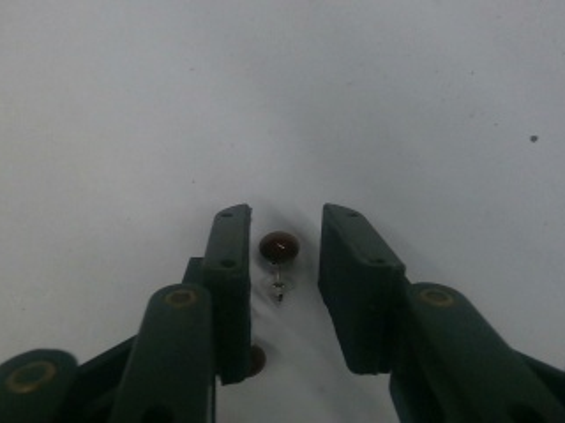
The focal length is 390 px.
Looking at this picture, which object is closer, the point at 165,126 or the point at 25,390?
the point at 25,390

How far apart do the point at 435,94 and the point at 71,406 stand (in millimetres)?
122

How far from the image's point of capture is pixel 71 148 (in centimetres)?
11.2

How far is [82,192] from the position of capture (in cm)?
11.2

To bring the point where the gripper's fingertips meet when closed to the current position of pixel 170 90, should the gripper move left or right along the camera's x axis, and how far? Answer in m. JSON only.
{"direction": "left", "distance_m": 0.032}

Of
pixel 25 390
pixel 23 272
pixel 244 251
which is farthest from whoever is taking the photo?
pixel 23 272

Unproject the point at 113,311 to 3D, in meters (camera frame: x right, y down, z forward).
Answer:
(-0.051, 0.030, 0.112)

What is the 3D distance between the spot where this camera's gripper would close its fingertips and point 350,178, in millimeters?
29

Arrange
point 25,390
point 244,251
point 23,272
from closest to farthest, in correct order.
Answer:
1. point 25,390
2. point 244,251
3. point 23,272

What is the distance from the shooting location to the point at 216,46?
117 millimetres

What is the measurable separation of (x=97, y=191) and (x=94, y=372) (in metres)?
0.069

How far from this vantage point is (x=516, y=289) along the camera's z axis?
12.3cm

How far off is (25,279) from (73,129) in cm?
4.8

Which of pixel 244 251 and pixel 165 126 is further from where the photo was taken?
pixel 165 126

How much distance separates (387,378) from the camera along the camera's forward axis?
118 mm

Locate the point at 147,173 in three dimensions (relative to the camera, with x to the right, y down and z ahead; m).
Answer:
(-0.041, -0.012, 0.114)

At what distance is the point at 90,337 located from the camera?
0.365 ft

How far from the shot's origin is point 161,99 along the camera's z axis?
11.5cm

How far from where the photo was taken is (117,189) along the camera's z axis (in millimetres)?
113

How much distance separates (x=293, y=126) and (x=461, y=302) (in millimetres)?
70

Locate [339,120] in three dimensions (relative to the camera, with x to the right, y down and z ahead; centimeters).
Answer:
(1.7, -2.8, 11.9)

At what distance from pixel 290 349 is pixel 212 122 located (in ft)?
0.239

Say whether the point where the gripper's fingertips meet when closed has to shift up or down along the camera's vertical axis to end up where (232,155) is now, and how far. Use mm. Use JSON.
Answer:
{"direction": "up", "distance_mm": 23}

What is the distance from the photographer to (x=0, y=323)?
0.109m

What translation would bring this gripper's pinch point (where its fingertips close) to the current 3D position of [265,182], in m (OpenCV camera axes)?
(-0.003, -0.015, 0.004)

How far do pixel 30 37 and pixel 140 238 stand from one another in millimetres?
72

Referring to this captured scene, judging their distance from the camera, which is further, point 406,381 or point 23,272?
point 23,272
